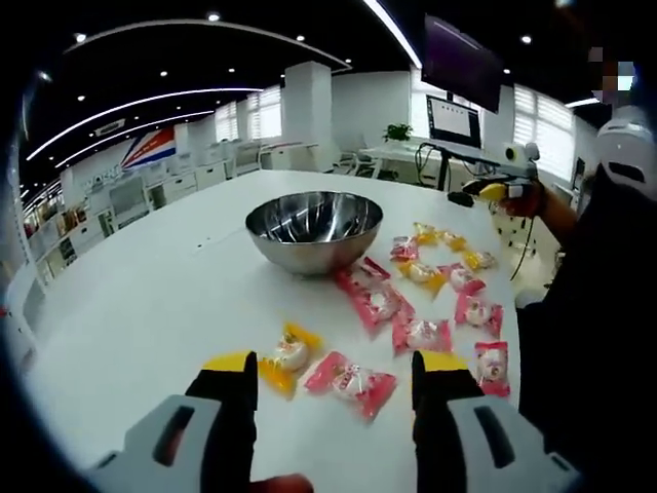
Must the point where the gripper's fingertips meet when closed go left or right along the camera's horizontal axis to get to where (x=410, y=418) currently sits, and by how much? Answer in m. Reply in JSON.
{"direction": "right", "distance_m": 0.069}

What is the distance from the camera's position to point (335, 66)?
137.60 inches

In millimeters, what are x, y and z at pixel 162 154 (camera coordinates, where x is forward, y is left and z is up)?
(4769, 5548, 3066)

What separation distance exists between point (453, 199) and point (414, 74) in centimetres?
468.0

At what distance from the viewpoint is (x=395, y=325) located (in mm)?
231

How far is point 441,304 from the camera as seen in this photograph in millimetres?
262

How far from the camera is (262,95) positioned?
445.6 centimetres

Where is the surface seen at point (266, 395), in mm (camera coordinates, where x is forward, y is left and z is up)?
(164, 65, -138)

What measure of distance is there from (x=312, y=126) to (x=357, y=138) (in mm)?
1351

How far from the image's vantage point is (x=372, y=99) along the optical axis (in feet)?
13.04

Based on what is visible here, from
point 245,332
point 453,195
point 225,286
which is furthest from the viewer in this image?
point 453,195

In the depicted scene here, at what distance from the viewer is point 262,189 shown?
77.7 cm

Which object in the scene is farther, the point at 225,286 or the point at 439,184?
the point at 439,184

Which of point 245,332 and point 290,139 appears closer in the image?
point 245,332

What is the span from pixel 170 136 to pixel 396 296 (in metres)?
8.03

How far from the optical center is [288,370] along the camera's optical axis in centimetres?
18.0

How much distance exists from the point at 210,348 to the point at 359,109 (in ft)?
17.29

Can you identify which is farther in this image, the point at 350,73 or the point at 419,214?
the point at 350,73

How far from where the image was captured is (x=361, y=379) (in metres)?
0.17

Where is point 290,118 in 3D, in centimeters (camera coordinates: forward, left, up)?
(378.5, 93.4, 269.5)

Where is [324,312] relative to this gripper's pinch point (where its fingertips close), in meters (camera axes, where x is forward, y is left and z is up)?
(0.137, 0.011, -0.027)

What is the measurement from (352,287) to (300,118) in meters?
4.38

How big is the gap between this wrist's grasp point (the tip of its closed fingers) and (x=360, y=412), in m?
0.10

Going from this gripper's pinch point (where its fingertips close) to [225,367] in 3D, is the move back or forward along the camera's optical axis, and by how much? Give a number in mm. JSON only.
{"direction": "back", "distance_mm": 42}

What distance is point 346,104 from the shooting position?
14.005ft

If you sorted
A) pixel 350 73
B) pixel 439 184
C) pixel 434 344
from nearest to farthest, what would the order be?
pixel 434 344 < pixel 439 184 < pixel 350 73

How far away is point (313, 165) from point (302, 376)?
411.1 cm
